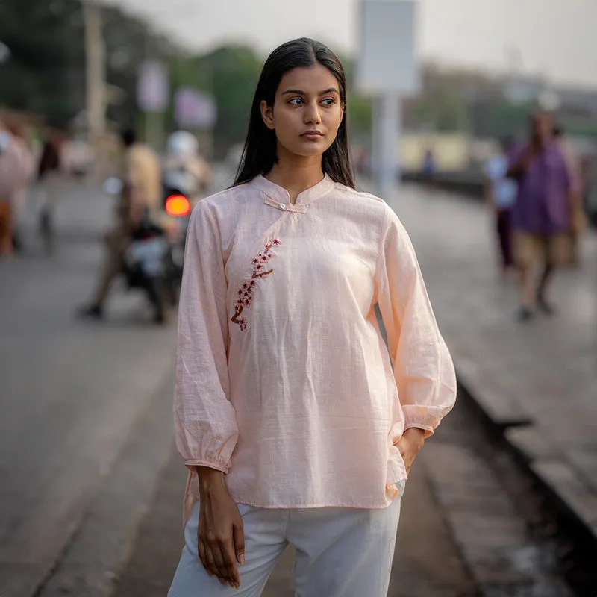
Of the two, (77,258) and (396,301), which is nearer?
(396,301)

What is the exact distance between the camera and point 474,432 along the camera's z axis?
6.50 meters

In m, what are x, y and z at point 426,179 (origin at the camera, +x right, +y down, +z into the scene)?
(6.14, -5.71, 50.00)

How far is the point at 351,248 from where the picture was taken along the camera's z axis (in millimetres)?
2191

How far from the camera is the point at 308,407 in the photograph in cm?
213

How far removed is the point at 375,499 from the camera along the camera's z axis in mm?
2164

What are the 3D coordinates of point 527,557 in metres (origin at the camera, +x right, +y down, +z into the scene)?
(0.95, 1.08, 4.33)

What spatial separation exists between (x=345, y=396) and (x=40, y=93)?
72536 millimetres

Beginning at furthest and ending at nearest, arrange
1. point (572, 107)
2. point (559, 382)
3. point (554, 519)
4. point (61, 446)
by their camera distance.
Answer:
point (572, 107) → point (559, 382) → point (61, 446) → point (554, 519)

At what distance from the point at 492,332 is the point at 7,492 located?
5563mm

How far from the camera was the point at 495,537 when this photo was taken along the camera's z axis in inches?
179

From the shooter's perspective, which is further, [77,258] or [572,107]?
[572,107]

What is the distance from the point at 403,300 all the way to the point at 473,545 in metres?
2.43

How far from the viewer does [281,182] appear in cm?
225

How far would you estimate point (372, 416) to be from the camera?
218cm

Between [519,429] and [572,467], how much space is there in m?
0.72

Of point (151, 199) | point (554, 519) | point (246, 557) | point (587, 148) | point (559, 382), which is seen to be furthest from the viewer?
point (587, 148)

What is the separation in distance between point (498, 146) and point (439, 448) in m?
9.15

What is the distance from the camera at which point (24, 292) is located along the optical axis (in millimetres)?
11672

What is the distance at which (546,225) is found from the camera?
397 inches

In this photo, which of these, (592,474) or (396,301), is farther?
(592,474)

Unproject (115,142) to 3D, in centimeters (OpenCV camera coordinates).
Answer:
(-797, -680, 4531)

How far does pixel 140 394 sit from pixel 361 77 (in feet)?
12.7
